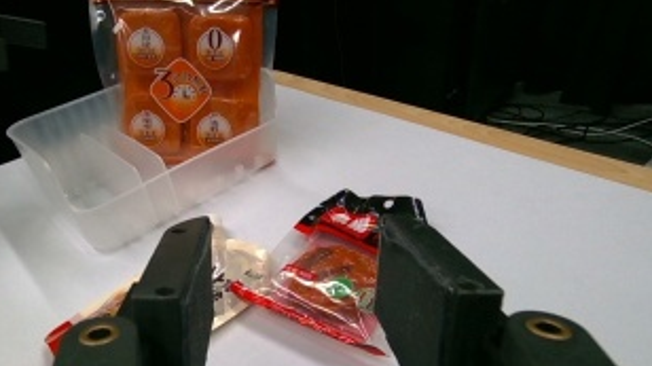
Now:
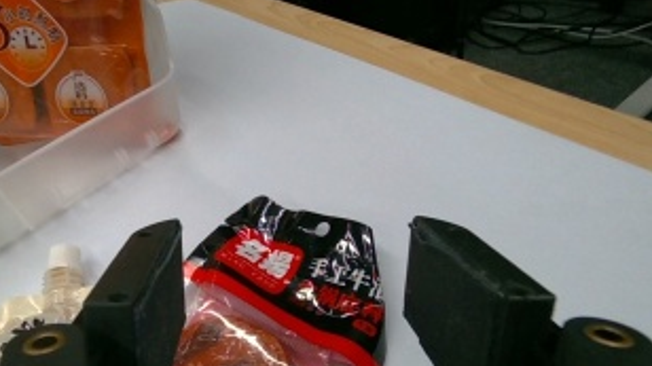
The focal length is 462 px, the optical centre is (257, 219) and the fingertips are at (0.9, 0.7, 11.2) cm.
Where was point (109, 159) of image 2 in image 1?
[230, 172]
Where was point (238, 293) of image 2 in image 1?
[338, 236]
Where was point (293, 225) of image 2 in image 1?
[367, 204]
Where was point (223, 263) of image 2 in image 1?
[325, 222]
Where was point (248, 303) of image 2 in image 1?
[346, 241]
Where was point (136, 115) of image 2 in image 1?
[250, 144]
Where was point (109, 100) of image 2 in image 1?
[233, 132]
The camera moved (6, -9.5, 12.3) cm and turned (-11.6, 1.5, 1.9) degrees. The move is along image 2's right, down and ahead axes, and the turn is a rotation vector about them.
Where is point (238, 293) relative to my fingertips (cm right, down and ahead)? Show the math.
Match in image 1: (338, 236)
Lens distortion: small
Without the rotation = (338, 236) rotated by (11.6, -1.5, -1.9) degrees = (326, 139)
Parallax in y = 139 - 293 = -154 px
Pixels from centre = 139 - 219 = -80 px
Depth = (focal length * move down - pixels from centre * move ahead) / parallax = (462 * (-9.5) - (-80) * 12.3) / (-154) = (-4389 - (-984)) / (-154) = -3405 / (-154) = 22.1 cm
Right of the camera = (x - centre x) * depth / focal length = (238 - 257) * 22.1 / 462 = -0.9 cm
Down from the camera = (y - centre y) * depth / focal length = (293 - 219) * 22.1 / 462 = 3.5 cm
Offset = (right, down, depth) - fingertips = (-0.9, 3.5, 22.1) - (0.9, 0.7, 11.2) = (-1.8, 2.8, 10.9) cm
Between the fingers? no
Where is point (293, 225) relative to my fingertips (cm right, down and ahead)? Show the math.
Match in image 1: (367, 204)
Lens distortion: small
Without the rotation = (367, 204) rotated by (11.6, -1.5, -1.9) degrees = (355, 105)
Parallax in y = 105 - 225 = -120 px
Pixels from centre = 105 - 219 = -114 px
Depth = (focal length * move down - pixels from centre * move ahead) / parallax = (462 * (-9.5) - (-114) * 12.3) / (-120) = (-4389 - (-1402.2)) / (-120) = -2986.8 / (-120) = 24.9 cm
Right of the camera = (x - centre x) * depth / focal length = (293 - 257) * 24.9 / 462 = 1.9 cm
Down from the camera = (y - centre y) * depth / focal length = (225 - 219) * 24.9 / 462 = 0.3 cm
Offset = (right, down, depth) - fingertips = (1.9, 0.3, 24.9) - (0.9, 0.7, 11.2) = (1.0, -0.4, 13.7) cm
Between the fingers? no
